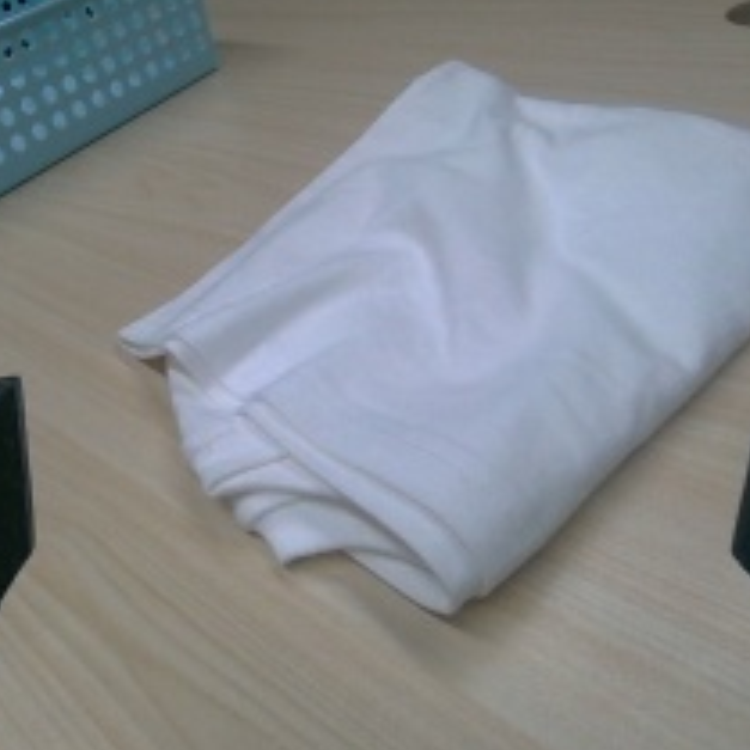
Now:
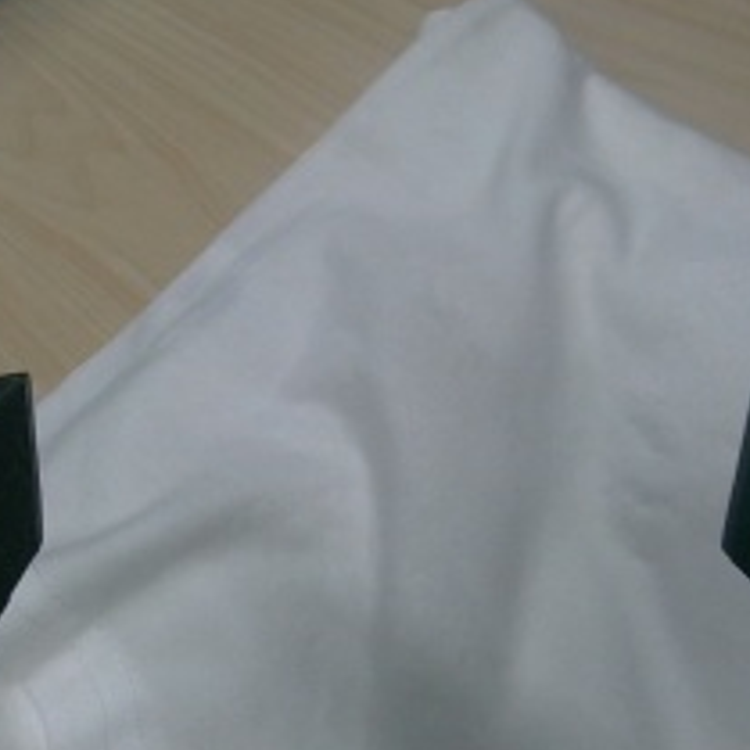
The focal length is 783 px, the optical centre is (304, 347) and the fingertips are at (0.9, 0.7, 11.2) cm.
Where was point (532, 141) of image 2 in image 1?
[489, 114]
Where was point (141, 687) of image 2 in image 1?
[298, 358]
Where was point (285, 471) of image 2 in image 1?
[372, 255]
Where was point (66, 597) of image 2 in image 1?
[243, 324]
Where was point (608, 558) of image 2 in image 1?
[572, 260]
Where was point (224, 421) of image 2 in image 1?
[327, 248]
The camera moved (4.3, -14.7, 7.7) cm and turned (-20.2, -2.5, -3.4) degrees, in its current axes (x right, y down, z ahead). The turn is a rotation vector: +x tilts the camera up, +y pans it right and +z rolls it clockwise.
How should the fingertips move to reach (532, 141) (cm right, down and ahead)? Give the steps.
Same point in image 1: (489, 114)
Lens distortion: small
With the camera's turn undone = (489, 114) rotated by (20.2, 2.5, 3.4) degrees = (592, -228)
Parallax in y = -228 - 141 = -369 px
Pixels from centre = -228 - 347 = -575 px
Depth = (focal length × move down - pixels from centre × move ahead) / parallax = (783 × (-14.7) - (-575) × 7.7) / (-369) = (-11510.1 - (-4427.5)) / (-369) = -7082.6 / (-369) = 19.2 cm
Right of the camera = (x - centre x) × depth / focal length = (532 - 304) × 19.2 / 783 = 5.6 cm
Down from the camera = (y - centre y) × depth / focal length = (141 - 347) × 19.2 / 783 = -5.1 cm
From the fingertips = (right, down, depth) - fingertips = (5.6, -5.1, 19.2) - (0.9, 0.7, 11.2) = (4.7, -5.8, 8.0) cm
Between the fingers? no
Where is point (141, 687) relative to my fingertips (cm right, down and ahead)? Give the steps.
Same point in image 1: (298, 358)
Lens distortion: small
With the camera's turn undone = (298, 358) rotated by (20.2, 2.5, 3.4) degrees = (341, 72)
Parallax in y = 72 - 687 = -615 px
Pixels from centre = 72 - 347 = -275 px
Depth = (focal length × move down - pixels from centre × move ahead) / parallax = (783 × (-14.7) - (-275) × 7.7) / (-615) = (-11510.1 - (-2117.5)) / (-615) = -9392.6 / (-615) = 15.3 cm
Right of the camera = (x - centre x) × depth / focal length = (141 - 304) × 15.3 / 783 = -3.2 cm
Down from the camera = (y - centre y) × depth / focal length = (687 - 347) × 15.3 / 783 = 6.6 cm
From the fingertips = (right, down, depth) - fingertips = (-3.2, 6.6, 15.3) - (0.9, 0.7, 11.2) = (-4.1, 5.9, 4.1) cm
Between the fingers? no
